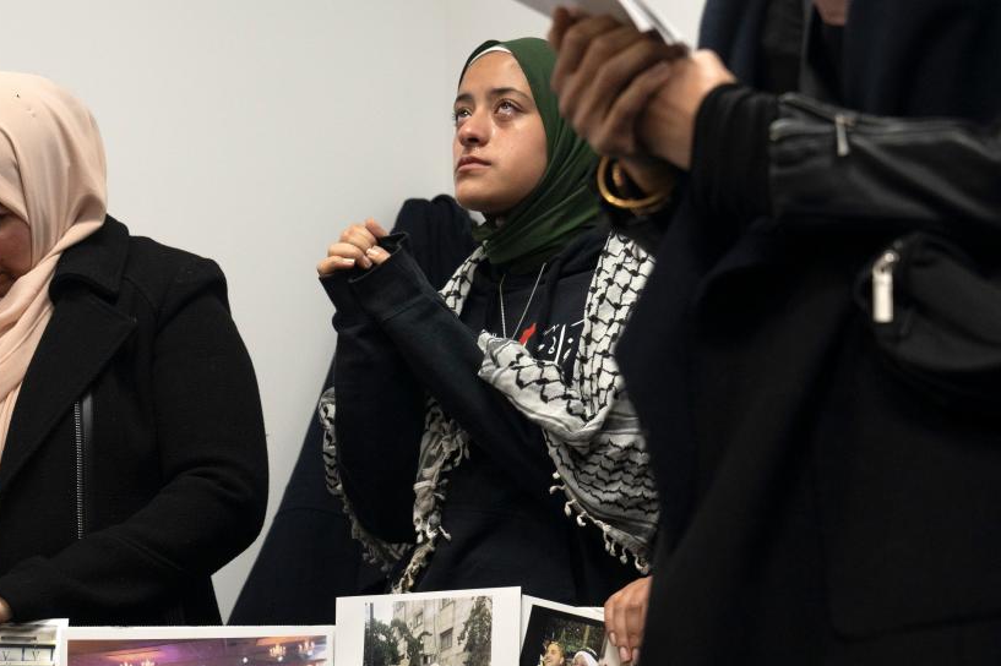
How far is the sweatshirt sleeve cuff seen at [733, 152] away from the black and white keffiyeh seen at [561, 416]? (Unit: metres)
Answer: 0.86m.
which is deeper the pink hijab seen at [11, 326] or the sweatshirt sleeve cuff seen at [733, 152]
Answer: The pink hijab.
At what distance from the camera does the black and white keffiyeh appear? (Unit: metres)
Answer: 2.65m.
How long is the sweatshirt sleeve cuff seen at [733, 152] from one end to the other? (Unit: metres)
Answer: 0.11m.
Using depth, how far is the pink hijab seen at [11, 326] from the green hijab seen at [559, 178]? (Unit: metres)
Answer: 0.76m.
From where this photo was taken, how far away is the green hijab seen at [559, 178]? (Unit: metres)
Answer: 3.01m.
